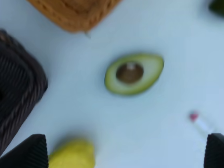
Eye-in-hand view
Guess how far the halved avocado at 133,74 is from the lens. Write numbers in words. three hundred thirty-eight millimetres
Let me check the distance from the lemon at 70,159 to the halved avocado at 133,74. Write numbers in words. one hundred forty-six millimetres
I'd like the distance from the camera to the lemon at 70,159. Write numbers in words. three hundred thirty-seven millimetres
how far away is point 172,33 from point 205,129
Write numbers in words. one hundred fifty-six millimetres
How much distance separates the camera from point 130,95? Write numbers in words. three hundred fifty-one millimetres
